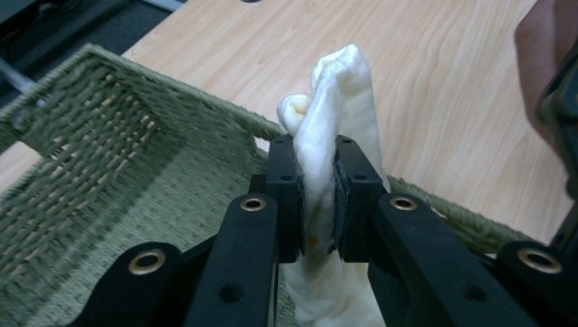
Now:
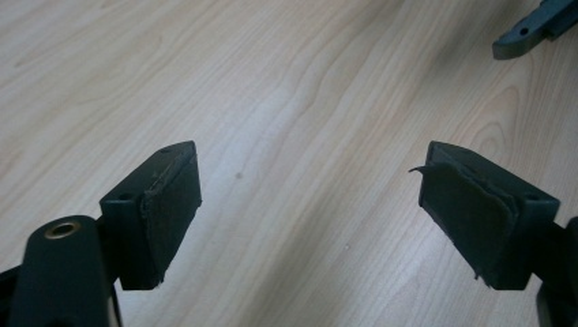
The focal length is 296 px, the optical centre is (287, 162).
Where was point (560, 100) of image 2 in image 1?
out of view
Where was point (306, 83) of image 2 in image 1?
[429, 54]
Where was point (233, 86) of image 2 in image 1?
[388, 60]
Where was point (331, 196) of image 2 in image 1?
[464, 106]
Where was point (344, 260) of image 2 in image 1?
[481, 133]
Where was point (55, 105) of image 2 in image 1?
[290, 79]
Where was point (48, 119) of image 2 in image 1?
[290, 86]
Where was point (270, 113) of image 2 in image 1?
[415, 71]
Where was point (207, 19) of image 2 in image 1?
[357, 28]
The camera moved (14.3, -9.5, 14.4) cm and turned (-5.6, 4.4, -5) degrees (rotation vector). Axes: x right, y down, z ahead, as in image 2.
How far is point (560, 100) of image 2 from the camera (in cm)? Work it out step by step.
In image 1: out of view, so can't triangulate
Depth by eye ≈ 20.7 cm
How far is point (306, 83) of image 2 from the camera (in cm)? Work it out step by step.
In image 1: (429, 54)
Lens distortion: small
With the camera's turn undone = (429, 54) rotated by (5.6, -4.4, 5) degrees = (417, 37)
Shift in x = 417 - 306 = 111 px
Pixels from centre = 417 - 287 = 130 px
Depth = (focal length × move right - pixels from centre × move ahead) / shift = (296 × 14.3 - 130 × 14.4) / 111 = (4232.8 - 1872) / 111 = 2360.8 / 111 = 21.3 cm
